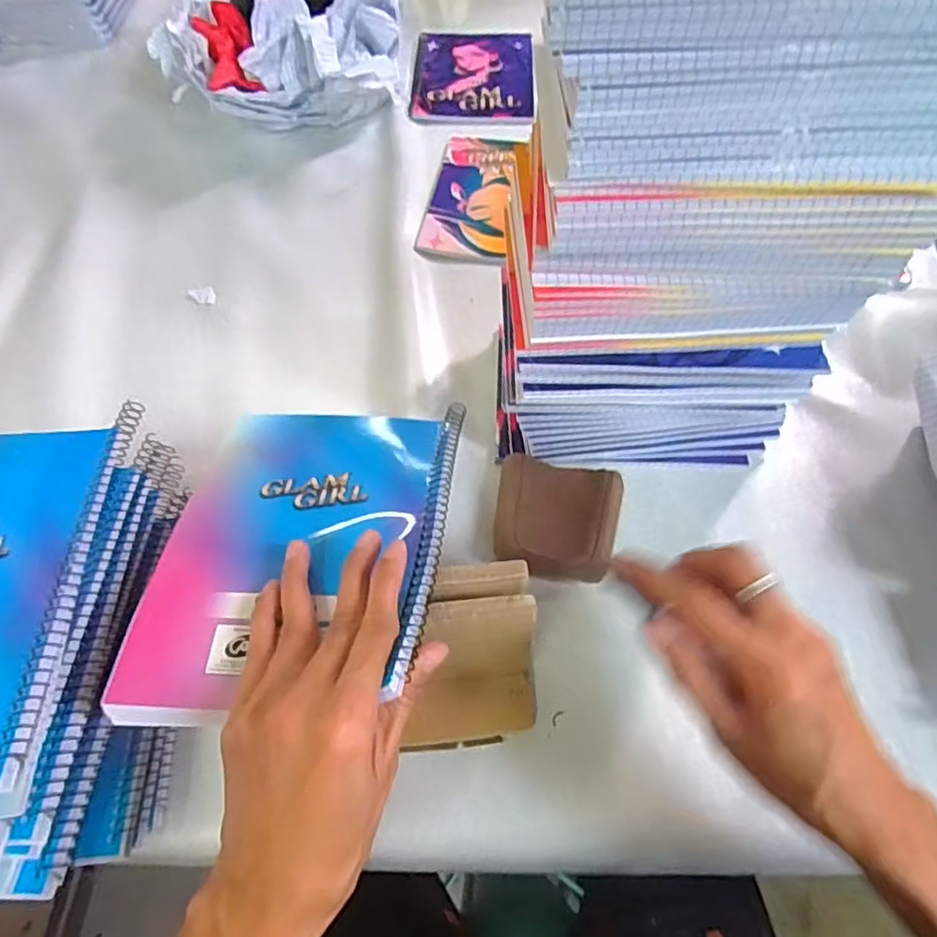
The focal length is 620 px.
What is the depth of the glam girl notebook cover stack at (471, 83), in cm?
78.3
